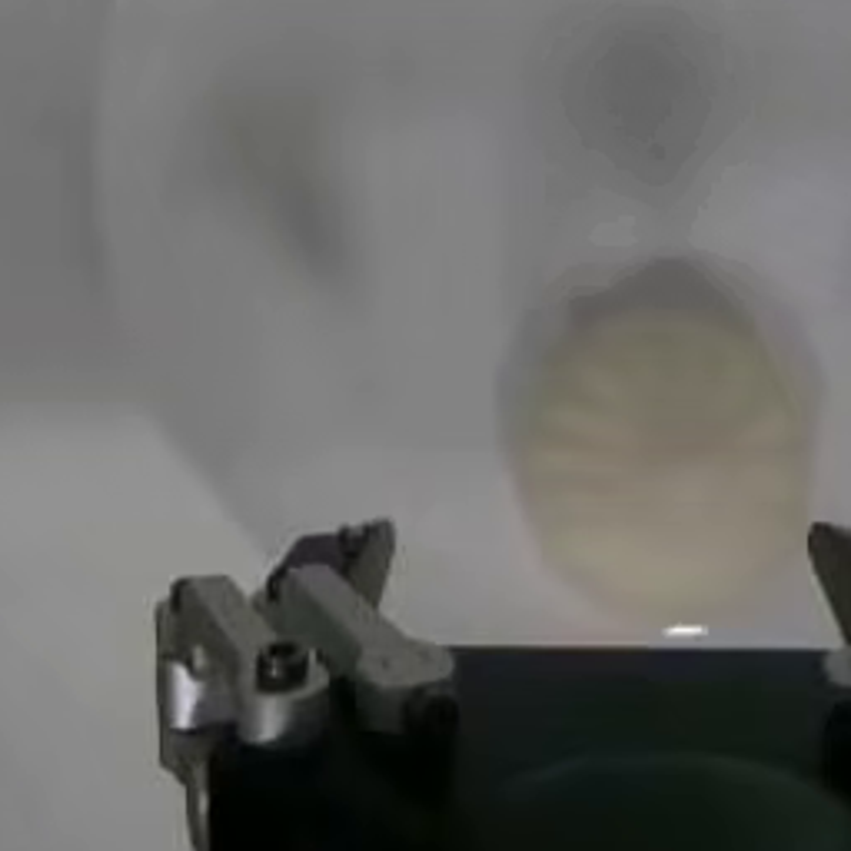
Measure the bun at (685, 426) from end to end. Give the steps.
Physical size ≈ 9.0 cm
Opposite edges: (542, 552), (777, 346)
Size in the image = √((777 - 542)² + (552 - 346)²) = 313 px
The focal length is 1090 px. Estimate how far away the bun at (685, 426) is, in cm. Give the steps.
Depth = focal length × physical size / size in the image = 1090 × 9.0 / 313 = 31.3 cm
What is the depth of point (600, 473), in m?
0.310
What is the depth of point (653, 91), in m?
0.310
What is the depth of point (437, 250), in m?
0.304
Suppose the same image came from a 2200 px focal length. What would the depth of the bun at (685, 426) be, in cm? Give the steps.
Depth = focal length × physical size / size in the image = 2200 × 9.0 / 313 = 63.3 cm
